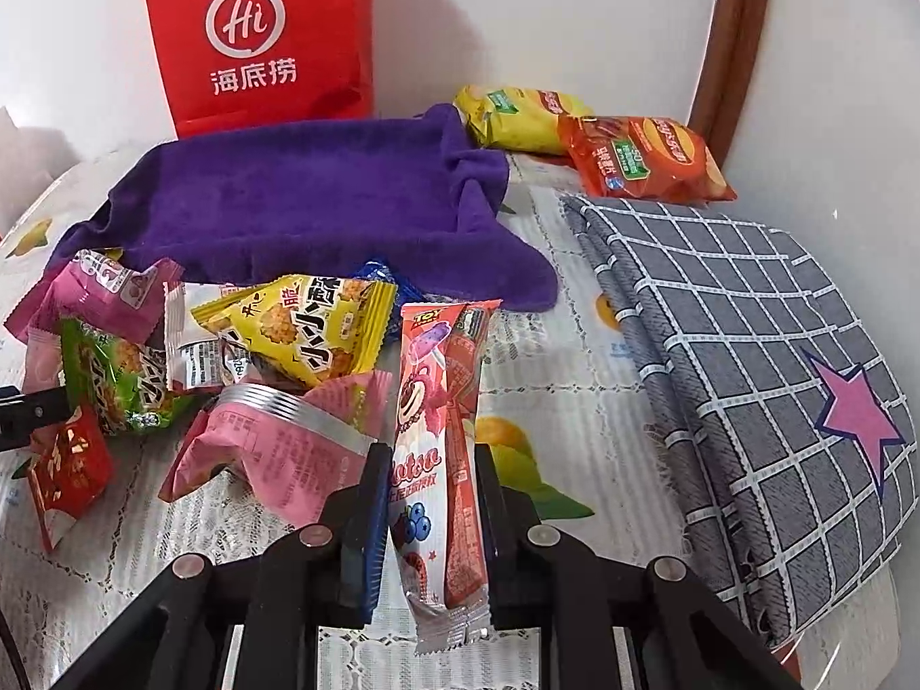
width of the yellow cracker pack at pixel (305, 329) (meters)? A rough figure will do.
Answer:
0.05
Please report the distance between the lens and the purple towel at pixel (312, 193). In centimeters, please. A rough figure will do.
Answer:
33
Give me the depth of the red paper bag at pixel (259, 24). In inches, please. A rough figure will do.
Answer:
11
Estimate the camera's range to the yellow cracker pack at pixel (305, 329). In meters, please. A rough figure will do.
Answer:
0.17
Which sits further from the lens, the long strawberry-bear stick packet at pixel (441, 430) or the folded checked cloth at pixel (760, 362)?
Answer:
folded checked cloth
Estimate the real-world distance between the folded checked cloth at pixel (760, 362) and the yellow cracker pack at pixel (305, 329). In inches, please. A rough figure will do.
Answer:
10
